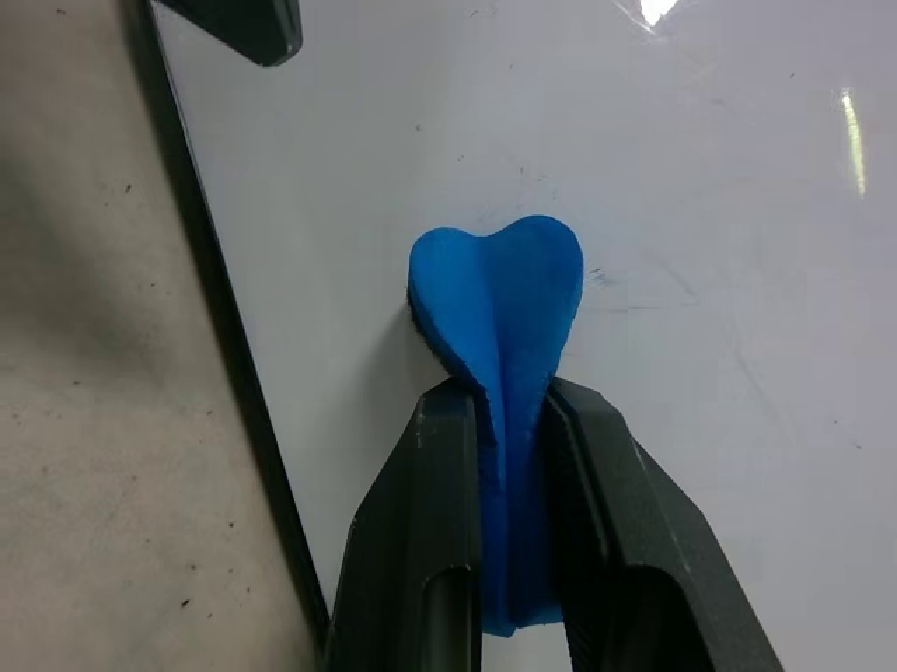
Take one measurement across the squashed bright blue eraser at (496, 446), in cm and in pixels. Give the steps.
Real size ≈ 7.0 cm
Opposite edges: (496, 233), (496, 633)
Apparent size = 633 − 233 = 400 px
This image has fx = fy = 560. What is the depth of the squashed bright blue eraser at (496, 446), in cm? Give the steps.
Distance = focal length × real size ÷ apparent size = 560 × 7.0 ÷ 400 = 9.8 cm
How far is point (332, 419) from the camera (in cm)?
12.7
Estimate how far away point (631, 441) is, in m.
0.07
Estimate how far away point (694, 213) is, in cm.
11.8
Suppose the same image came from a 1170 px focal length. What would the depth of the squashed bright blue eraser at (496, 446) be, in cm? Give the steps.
Distance = focal length × real size ÷ apparent size = 1170 × 7.0 ÷ 400 = 20.5 cm
